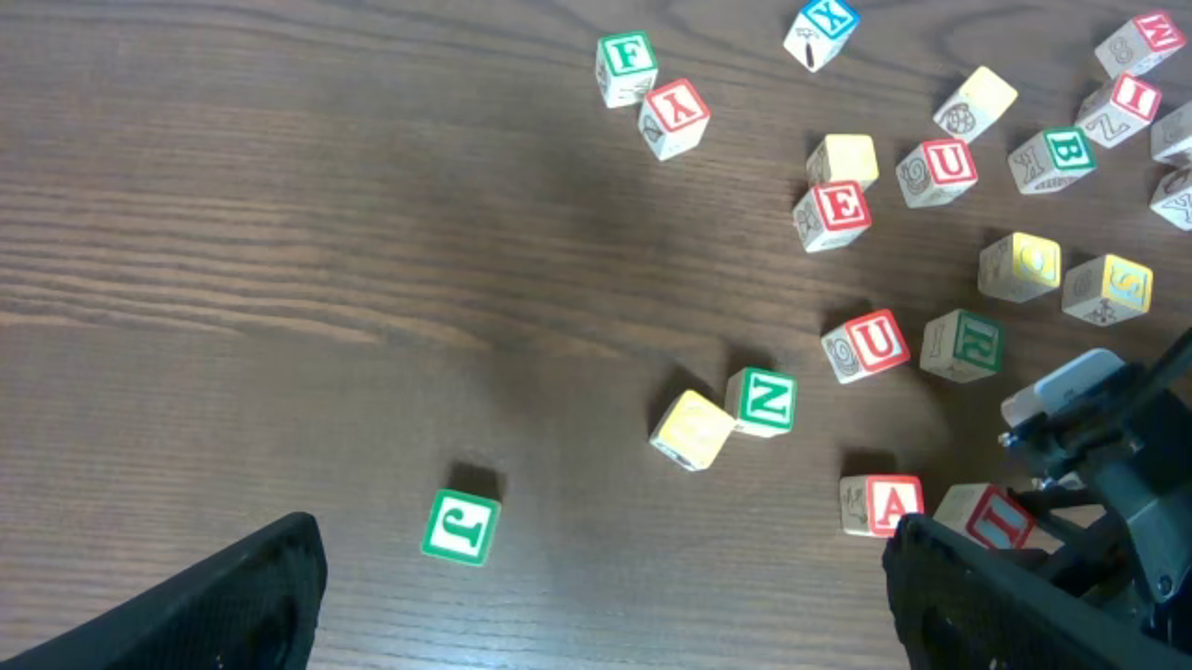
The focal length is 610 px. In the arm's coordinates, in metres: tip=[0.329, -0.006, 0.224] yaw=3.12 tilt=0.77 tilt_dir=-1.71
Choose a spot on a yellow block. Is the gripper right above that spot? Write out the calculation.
Yellow block: pixel (1036, 252)
Going straight down, the gripper lands at: (548, 532)
Gap right in the image ~ 0.281 m
Gap up in the image ~ 0.161 m
Image right, in the arm's axes = (cos(yaw), sin(yaw)) = (cos(3.12), sin(3.12)) = (-1.000, 0.022)
Image up, in the arm's axes = (-sin(yaw), cos(yaw)) = (-0.022, -1.000)
Move = gap right * image right + gap up * image up = 0.281 * (-1.000, 0.022) + 0.161 * (-0.022, -1.000) = (-0.285, -0.155) m
New position = tip + move = (0.329, -0.006) + (-0.285, -0.155) = (0.044, -0.161) m
Length of the move = sqrt((-0.285)**2 + (-0.155)**2) = 0.324 m
Lined up (within 0.02 m)? 0.324 >= 0.02, so no
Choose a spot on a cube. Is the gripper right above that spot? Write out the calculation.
Cube: pixel (937, 170)
Going straight down, the gripper lands at: (548, 532)
Gap right in the image ~ 0.226 m
Gap up in the image ~ 0.212 m
Image right, in the arm's axes = (cos(yaw), sin(yaw)) = (cos(3.12), sin(3.12)) = (-1.000, 0.022)
Image up, in the arm's axes = (-sin(yaw), cos(yaw)) = (-0.022, -1.000)
Move = gap right * image right + gap up * image up = 0.226 * (-1.000, 0.022) + 0.212 * (-0.022, -1.000) = (-0.231, -0.207) m
New position = tip + move = (0.329, -0.006) + (-0.231, -0.207) = (0.098, -0.213) m
Length of the move = sqrt((-0.231)**2 + (-0.207)**2) = 0.310 m
Lined up (within 0.02 m)? 0.310 >= 0.02, so no
